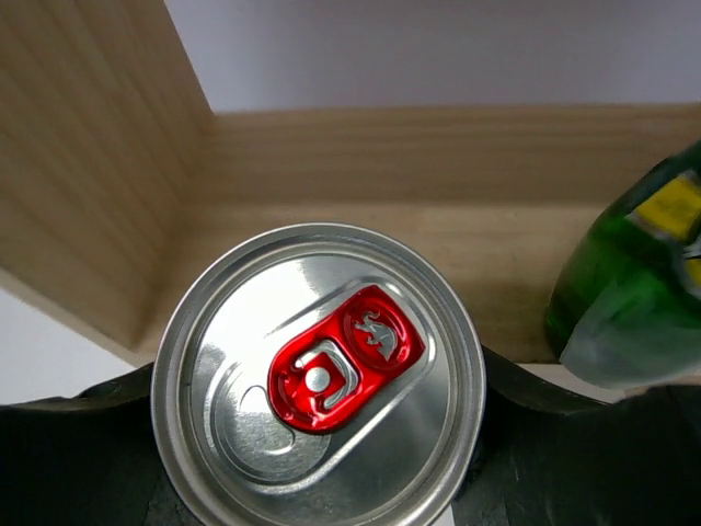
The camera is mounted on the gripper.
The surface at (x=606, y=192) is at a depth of 28 cm.
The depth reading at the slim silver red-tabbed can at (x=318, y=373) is 9 cm.
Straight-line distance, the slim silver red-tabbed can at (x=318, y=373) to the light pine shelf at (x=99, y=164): 18 cm.
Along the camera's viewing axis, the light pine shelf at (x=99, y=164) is 20 cm out.
